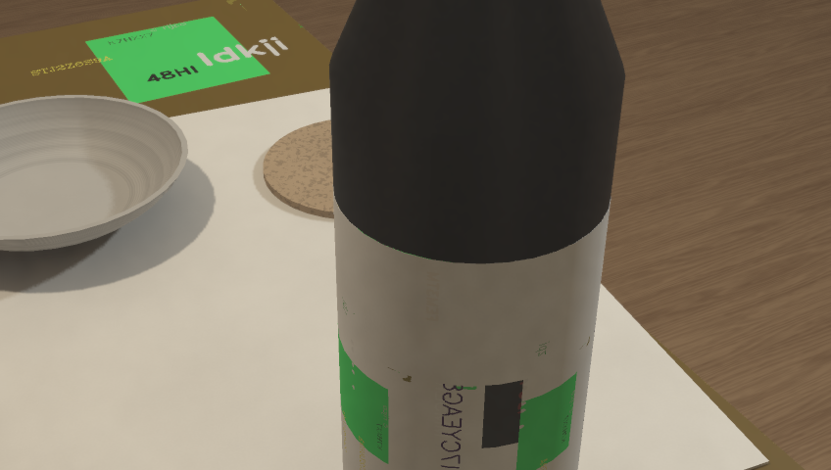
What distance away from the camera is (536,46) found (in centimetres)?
26.7

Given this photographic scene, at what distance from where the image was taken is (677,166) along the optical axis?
6.472 feet

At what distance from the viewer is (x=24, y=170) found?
0.606 metres

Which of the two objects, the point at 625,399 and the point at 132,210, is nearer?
the point at 625,399

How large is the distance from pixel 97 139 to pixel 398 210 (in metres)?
0.375

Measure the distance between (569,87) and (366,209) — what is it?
0.197 feet

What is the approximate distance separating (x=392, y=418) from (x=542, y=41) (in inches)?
4.65

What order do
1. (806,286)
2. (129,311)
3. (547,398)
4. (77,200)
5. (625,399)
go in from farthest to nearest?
(806,286) → (77,200) → (129,311) → (625,399) → (547,398)

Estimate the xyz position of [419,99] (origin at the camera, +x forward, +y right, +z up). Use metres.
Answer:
(0.270, 0.001, 0.031)

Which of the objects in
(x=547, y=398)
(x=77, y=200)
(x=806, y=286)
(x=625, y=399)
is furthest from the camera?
(x=806, y=286)

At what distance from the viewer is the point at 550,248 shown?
0.958 feet

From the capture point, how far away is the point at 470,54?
26.5 cm

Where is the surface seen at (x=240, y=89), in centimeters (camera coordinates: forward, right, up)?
(69.8, -10.5, 8.7)

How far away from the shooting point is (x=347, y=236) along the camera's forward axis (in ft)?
1.011

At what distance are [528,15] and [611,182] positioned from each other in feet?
0.196

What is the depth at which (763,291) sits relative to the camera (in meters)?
1.682

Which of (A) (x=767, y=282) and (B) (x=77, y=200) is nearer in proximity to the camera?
(B) (x=77, y=200)

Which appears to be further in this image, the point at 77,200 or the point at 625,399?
the point at 77,200

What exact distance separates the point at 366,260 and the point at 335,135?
0.110 feet

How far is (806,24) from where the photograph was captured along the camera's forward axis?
2.470m

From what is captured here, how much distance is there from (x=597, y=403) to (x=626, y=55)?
195.0cm

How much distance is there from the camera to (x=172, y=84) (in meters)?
0.702

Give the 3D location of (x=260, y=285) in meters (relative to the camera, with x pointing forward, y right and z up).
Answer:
(0.532, -0.071, -0.023)
